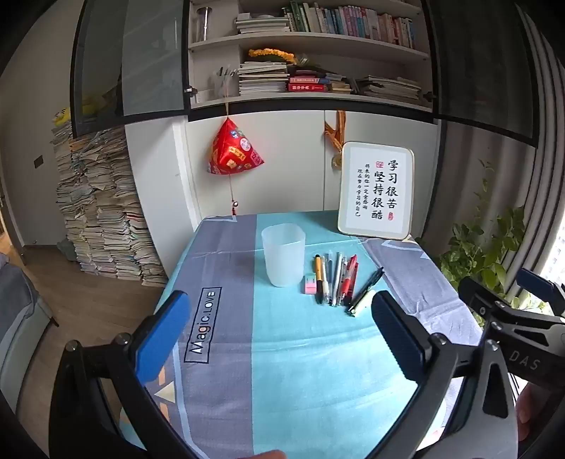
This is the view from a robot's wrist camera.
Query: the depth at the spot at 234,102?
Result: 0.67 m.
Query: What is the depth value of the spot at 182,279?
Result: 0.40 m.
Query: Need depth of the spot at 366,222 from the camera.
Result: 0.51 m.
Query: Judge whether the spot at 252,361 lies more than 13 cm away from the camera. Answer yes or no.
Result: Yes.
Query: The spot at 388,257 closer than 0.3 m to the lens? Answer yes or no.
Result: No.
